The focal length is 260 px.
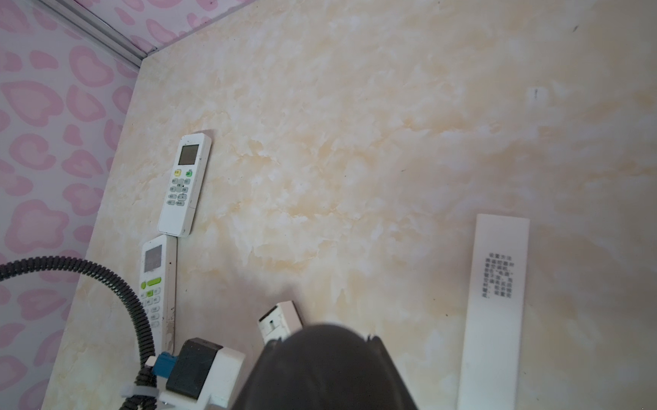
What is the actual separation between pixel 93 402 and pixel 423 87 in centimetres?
54.7

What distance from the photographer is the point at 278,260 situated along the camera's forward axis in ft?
0.826

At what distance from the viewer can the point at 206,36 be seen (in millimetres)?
424

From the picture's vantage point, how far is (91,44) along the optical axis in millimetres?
512

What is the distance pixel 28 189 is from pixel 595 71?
762 millimetres

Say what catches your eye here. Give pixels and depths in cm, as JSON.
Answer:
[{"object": "white cover plate", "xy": [491, 315], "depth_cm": 16.3}]

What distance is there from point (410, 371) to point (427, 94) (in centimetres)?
20.3

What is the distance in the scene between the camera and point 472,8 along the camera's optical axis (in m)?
0.221

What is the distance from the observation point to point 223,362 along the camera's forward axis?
18.1cm

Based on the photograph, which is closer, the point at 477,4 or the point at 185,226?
the point at 477,4

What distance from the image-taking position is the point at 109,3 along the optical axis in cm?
46.4

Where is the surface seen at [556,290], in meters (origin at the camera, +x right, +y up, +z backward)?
(0.135, -0.048, -0.155)

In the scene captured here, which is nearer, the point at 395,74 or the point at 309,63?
the point at 395,74

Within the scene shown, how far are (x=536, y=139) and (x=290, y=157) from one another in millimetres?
206

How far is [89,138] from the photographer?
512mm

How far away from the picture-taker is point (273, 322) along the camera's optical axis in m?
0.220

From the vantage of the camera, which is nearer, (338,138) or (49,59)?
(338,138)

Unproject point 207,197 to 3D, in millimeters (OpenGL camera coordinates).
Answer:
(-156, 9, -324)
